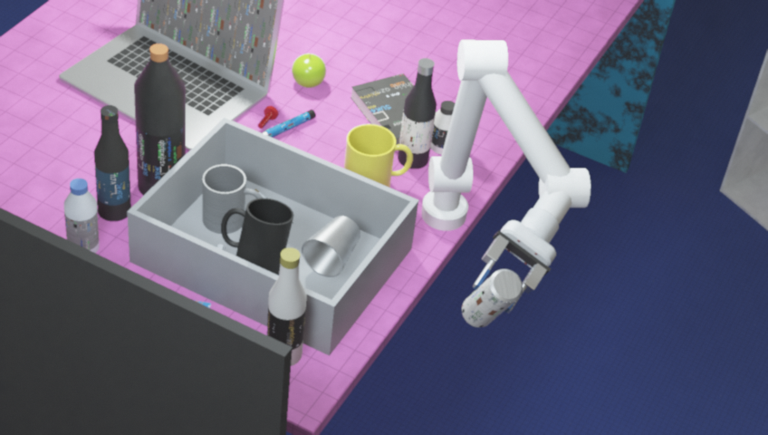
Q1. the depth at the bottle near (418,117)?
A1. about 2.65 meters

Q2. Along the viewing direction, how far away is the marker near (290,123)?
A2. about 2.77 meters

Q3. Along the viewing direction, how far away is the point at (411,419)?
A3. about 3.26 meters

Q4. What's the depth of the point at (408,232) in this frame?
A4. about 2.52 meters

